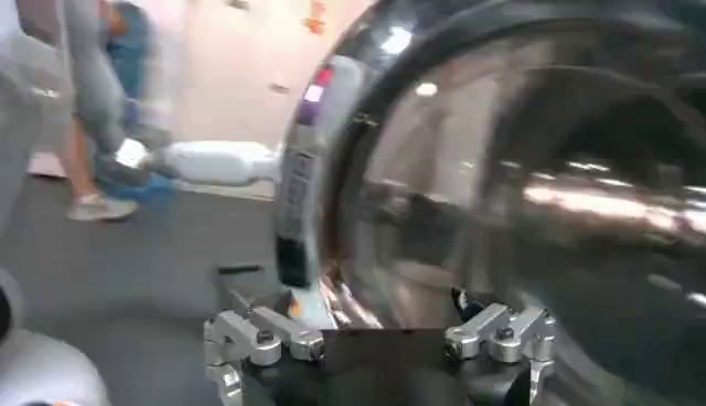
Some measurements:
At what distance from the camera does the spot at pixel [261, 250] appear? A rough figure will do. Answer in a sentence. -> The distance between the lens and the spot at pixel [261, 250] is 1.8 m.
